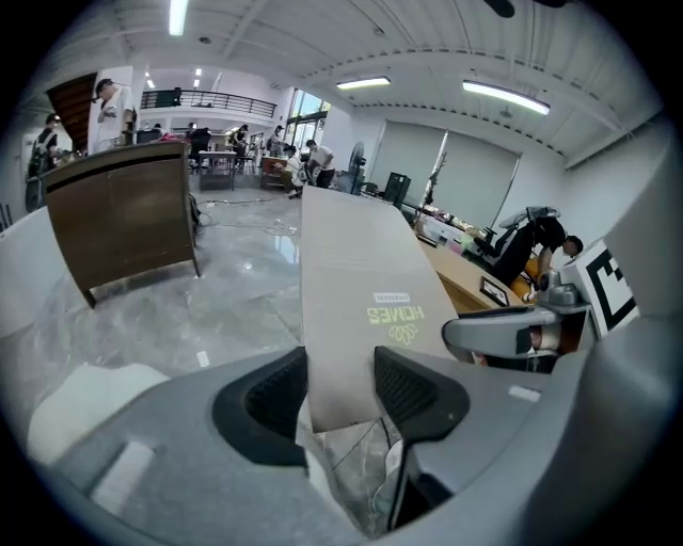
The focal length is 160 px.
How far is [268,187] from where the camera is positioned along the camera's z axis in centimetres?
329.1

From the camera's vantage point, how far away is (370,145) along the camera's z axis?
3.653 m

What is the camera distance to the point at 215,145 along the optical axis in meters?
2.192

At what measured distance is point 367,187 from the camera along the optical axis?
3.957 meters

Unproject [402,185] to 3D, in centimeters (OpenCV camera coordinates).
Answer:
(141.1, -182.5, 302.8)

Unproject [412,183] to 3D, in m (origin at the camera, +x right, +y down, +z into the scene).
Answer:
(1.880, -2.150, 3.465)

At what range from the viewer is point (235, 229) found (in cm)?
136.9

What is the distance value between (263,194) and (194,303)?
2.719m

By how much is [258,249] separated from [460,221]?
395.2 centimetres

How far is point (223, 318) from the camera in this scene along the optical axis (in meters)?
0.645

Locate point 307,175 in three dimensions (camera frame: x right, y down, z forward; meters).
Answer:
(-0.596, -1.976, 3.005)

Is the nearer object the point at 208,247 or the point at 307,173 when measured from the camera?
the point at 208,247

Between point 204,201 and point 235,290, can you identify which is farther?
point 204,201

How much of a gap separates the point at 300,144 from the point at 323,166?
12.206 ft

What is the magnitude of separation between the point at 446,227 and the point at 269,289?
3.558m

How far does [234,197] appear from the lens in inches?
87.74

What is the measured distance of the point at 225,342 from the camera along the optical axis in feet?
1.831

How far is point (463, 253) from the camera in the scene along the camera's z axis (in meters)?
2.714

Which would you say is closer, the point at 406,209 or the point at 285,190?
the point at 285,190

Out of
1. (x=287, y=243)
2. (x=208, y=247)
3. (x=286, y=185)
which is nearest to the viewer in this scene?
(x=208, y=247)

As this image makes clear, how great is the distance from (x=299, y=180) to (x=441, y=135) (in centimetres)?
336.6

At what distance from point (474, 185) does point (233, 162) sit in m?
4.991

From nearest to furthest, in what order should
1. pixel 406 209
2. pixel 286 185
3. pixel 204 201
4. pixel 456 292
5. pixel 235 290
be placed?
1. pixel 456 292
2. pixel 235 290
3. pixel 204 201
4. pixel 286 185
5. pixel 406 209
